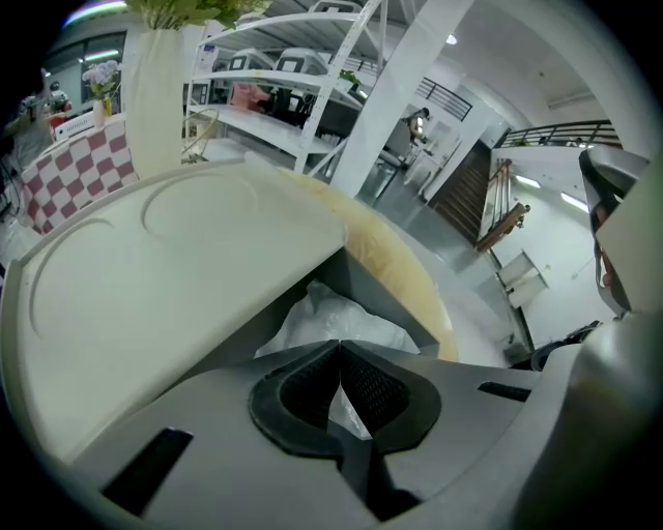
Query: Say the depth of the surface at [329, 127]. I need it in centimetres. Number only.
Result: 116.7
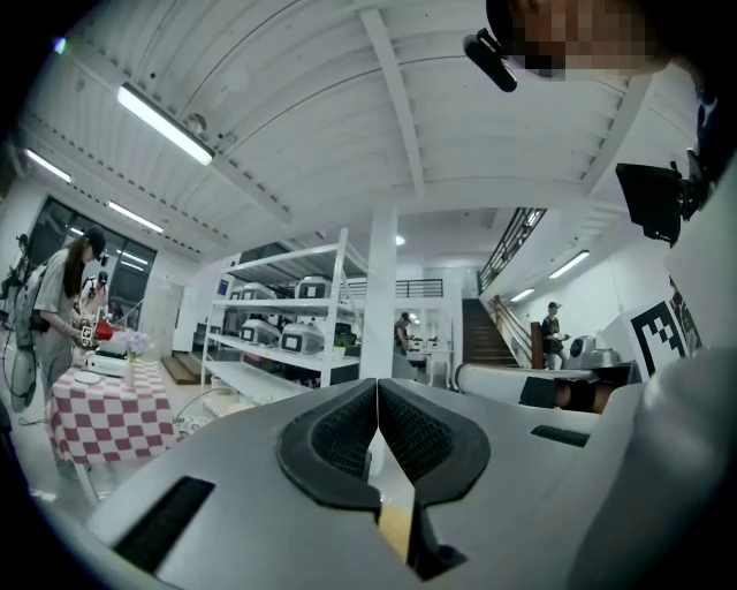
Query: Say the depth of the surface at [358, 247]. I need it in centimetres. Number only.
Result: 570.7
